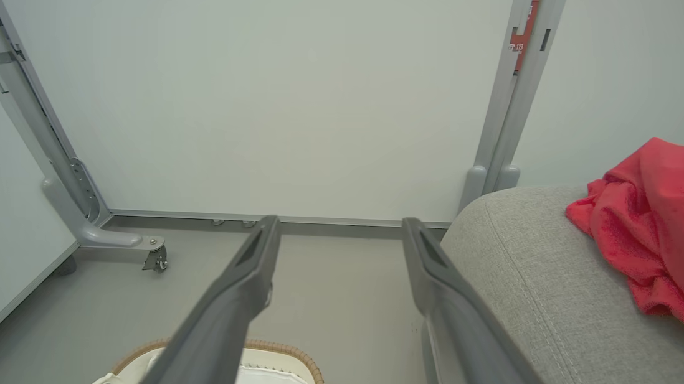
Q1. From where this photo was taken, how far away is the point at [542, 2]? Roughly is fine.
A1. Relative to the camera, the point at [542, 2] sits at a depth of 54 centimeters.

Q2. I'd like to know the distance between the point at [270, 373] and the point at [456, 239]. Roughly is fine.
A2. The point at [270, 373] and the point at [456, 239] sit about 34 centimeters from each other.

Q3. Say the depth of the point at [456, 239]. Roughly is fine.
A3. The distance from the camera to the point at [456, 239] is 42 centimeters.

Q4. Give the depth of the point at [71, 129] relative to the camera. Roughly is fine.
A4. As far as I can tell, the point at [71, 129] is 72 centimeters from the camera.

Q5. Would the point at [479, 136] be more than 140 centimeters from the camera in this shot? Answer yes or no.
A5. No

